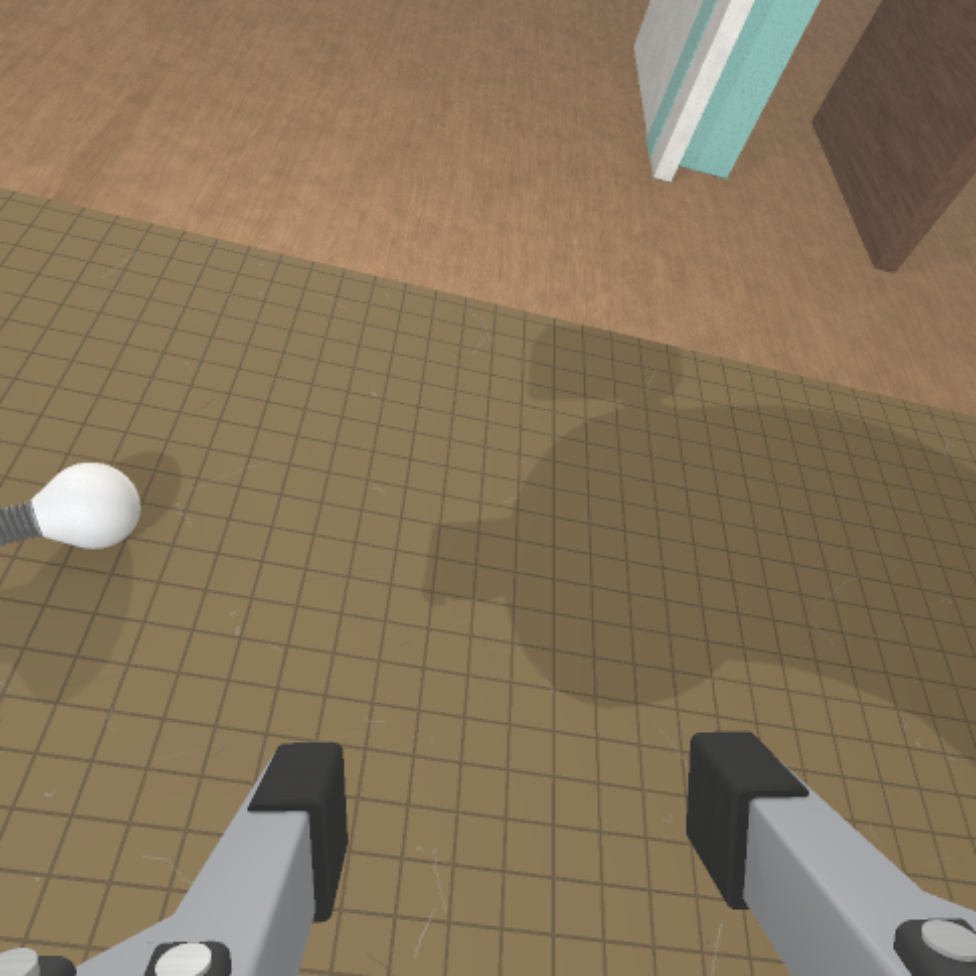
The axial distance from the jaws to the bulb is 11.2 cm.
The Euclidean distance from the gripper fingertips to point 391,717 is 11.6 cm.
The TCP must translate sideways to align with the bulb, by 12.1 cm left.
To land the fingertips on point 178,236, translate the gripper 13.1 cm left, 13.7 cm up and 25.0 cm forward.
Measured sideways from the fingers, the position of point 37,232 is 18.5 cm left.
